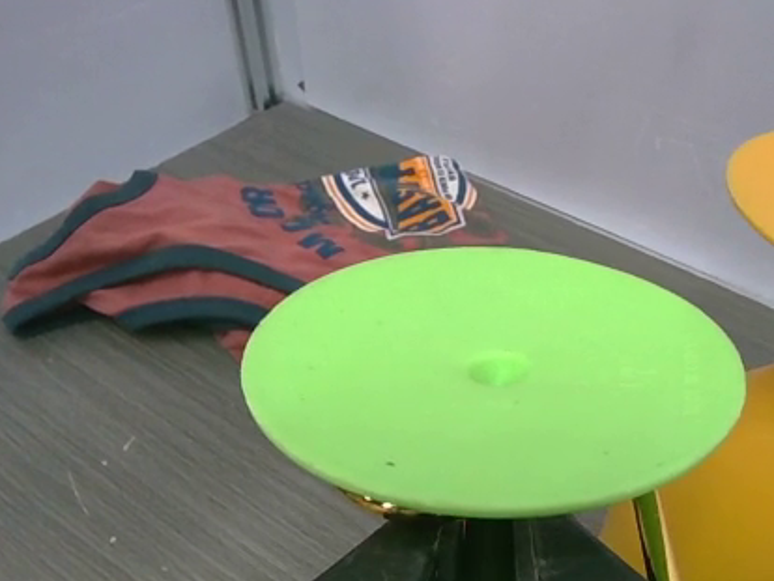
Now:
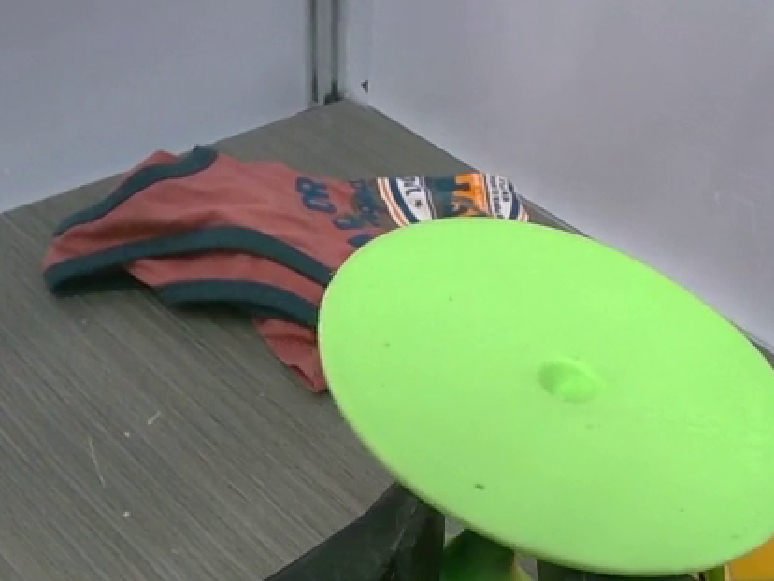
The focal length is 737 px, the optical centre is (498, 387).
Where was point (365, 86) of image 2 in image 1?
[302, 86]
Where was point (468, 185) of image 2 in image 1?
[413, 170]
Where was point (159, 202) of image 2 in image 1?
[104, 232]
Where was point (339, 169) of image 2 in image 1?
[284, 172]
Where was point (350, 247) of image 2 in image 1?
[301, 249]
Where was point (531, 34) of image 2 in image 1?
[452, 10]
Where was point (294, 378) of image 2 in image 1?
hidden
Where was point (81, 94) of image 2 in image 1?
[16, 136]
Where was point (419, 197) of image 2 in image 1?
[365, 188]
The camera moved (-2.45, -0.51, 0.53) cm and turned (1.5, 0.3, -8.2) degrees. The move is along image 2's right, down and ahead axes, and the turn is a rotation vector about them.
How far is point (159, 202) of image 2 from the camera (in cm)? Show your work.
Same point in image 1: (104, 232)
Lens distortion: small
Without the rotation = (104, 232) rotated by (-1.5, -0.3, 8.2) degrees = (126, 197)
Disparity in x = 126 − 159 = -33 px
Pixels from centre = 126 − 498 = -372 px
Depth = (focal length × move right − pixels from centre × move ahead) ÷ disparity = (737 × (-2.45) − (-372) × 0.53) ÷ (-33) = (-1805.65 − (-197.16)) ÷ (-33) = -1608.49 ÷ (-33) = 48.7 cm
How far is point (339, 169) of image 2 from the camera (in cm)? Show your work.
Same point in image 1: (284, 172)
Lens distortion: small
Without the rotation = (284, 172) rotated by (-1.5, -0.3, 8.2) degrees = (313, 164)
Disparity in x = 313 − 339 = -26 px
Pixels from centre = 313 − 498 = -185 px
Depth = (focal length × move right − pixels from centre × move ahead) ÷ disparity = (737 × (-2.45) − (-185) × 0.53) ÷ (-26) = (-1805.65 − (-98.05)) ÷ (-26) = -1707.6 ÷ (-26) = 65.7 cm
